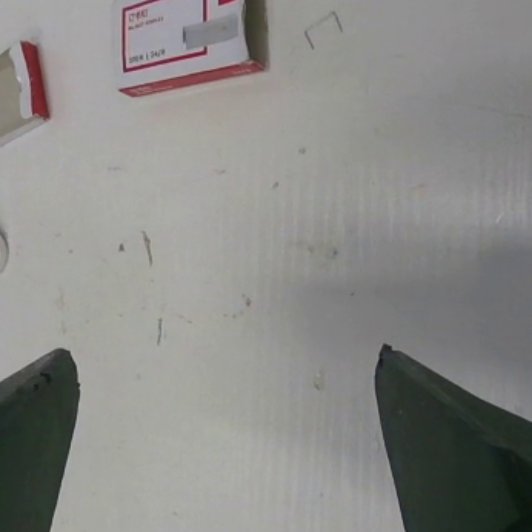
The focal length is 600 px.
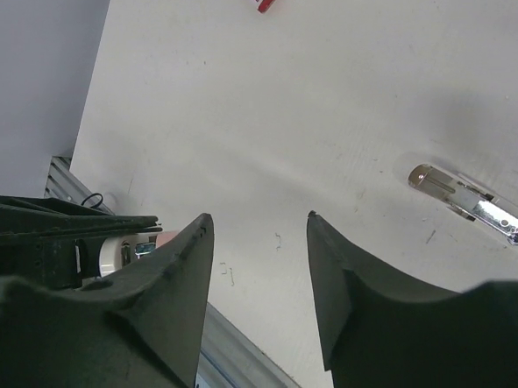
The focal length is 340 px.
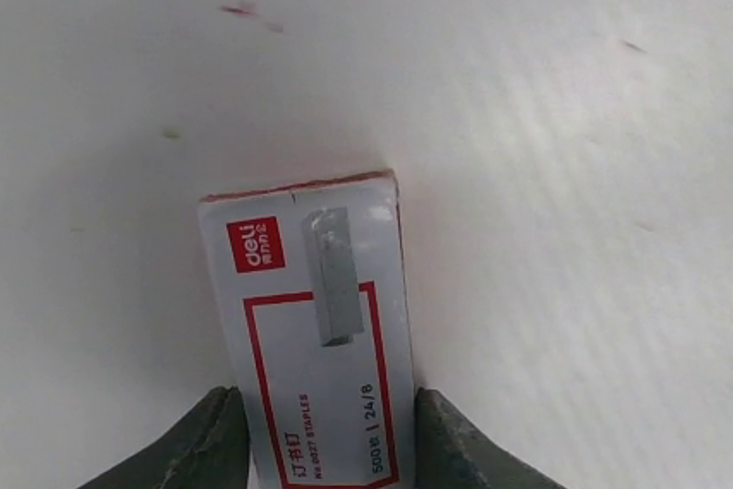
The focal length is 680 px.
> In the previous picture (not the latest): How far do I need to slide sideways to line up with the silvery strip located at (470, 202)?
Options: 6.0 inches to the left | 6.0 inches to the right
6.0 inches to the right
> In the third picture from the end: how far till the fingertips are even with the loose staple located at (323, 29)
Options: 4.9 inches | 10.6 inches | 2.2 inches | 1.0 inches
4.9 inches
